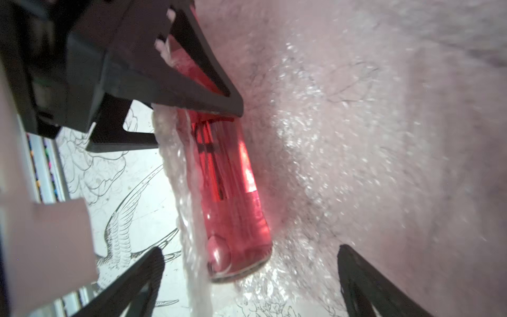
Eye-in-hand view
- Are the jaws nearer the bubble wrap at pixel (357, 138) or the wine bottle at pixel (233, 192)?
- The wine bottle.
